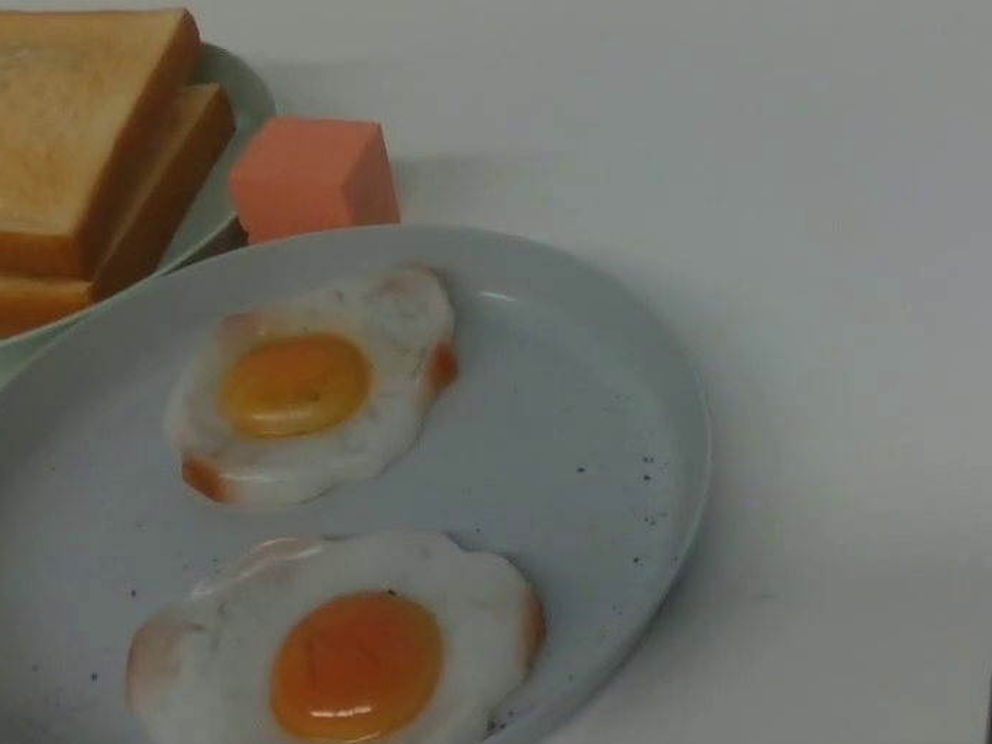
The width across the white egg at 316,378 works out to 7.6 cm.
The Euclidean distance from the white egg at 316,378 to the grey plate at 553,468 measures 6.8 cm.
